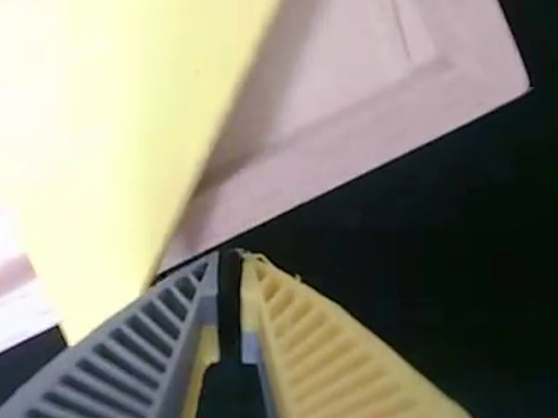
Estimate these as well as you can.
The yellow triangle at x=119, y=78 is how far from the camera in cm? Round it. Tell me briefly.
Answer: The camera is separated from the yellow triangle at x=119, y=78 by 12 cm.
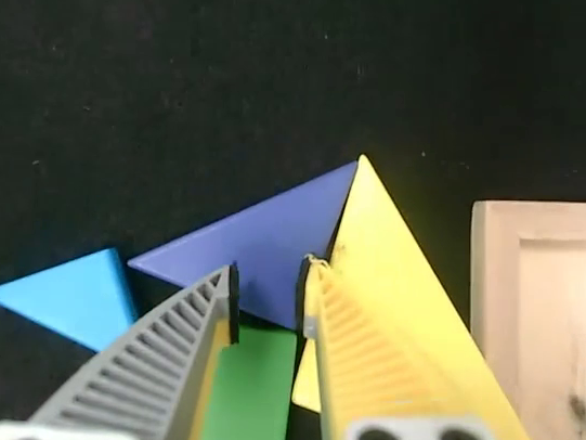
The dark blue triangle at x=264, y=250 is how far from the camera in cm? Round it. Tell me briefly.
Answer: The camera is separated from the dark blue triangle at x=264, y=250 by 13 cm.
